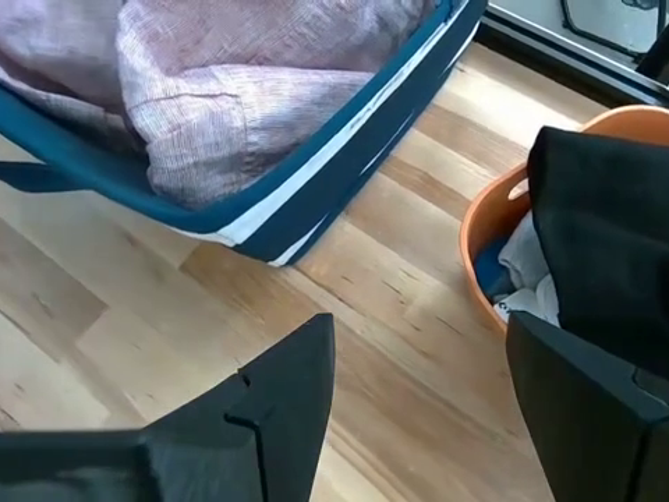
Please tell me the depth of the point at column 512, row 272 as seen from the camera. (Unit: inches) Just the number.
9.4

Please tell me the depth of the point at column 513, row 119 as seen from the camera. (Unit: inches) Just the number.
12.7

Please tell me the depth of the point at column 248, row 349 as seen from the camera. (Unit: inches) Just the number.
11.3

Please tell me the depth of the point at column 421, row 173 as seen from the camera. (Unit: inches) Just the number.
12.5

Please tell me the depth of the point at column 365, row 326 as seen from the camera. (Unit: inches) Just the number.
11.1

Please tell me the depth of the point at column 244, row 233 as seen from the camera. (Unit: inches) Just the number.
7.8

